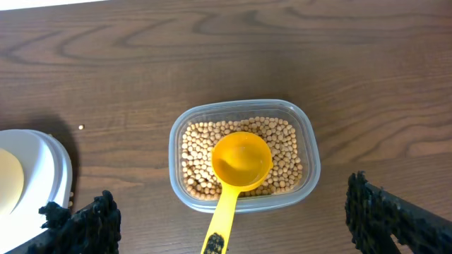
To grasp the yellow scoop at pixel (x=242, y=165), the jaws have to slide right.
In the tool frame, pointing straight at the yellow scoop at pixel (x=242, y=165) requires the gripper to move down.
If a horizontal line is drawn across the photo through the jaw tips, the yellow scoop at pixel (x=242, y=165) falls above it.
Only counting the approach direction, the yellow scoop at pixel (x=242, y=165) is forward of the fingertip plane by 140mm.
